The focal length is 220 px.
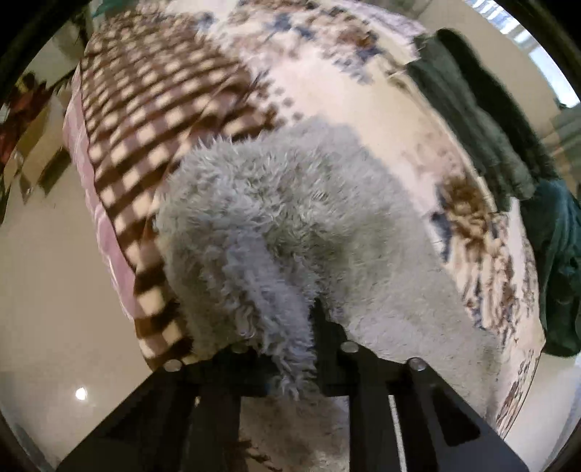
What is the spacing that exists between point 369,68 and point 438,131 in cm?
15.4

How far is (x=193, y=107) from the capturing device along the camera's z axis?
6.22 inches

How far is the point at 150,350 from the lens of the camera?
0.13 meters

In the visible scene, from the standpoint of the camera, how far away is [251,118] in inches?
6.86

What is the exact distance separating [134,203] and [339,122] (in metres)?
0.21

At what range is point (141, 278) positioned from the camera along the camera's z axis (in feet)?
0.42

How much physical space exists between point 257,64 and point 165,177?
0.16m

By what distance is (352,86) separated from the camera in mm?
230

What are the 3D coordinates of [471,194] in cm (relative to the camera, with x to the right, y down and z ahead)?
(30.0, -8.5, 27.2)

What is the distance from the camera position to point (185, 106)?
15.6 centimetres

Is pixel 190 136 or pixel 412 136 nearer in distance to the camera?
pixel 190 136

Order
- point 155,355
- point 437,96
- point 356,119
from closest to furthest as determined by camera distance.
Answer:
point 155,355
point 356,119
point 437,96

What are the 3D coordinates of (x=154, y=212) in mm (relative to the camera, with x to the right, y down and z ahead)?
(-95, -23, 131)

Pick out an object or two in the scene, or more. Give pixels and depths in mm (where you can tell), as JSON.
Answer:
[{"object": "grey fleece pants", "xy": [290, 225]}, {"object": "floral blanket", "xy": [326, 90], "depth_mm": 213}]

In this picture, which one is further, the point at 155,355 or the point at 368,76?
the point at 368,76

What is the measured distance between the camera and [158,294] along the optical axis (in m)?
0.13

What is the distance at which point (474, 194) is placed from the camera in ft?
0.90

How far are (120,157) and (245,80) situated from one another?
136 millimetres
